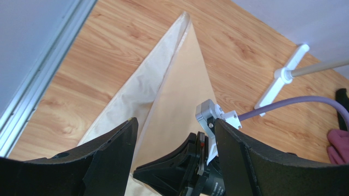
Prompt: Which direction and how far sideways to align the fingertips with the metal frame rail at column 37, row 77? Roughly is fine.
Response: 30 cm to the left

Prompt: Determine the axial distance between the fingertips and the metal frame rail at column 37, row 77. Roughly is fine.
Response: 20 cm

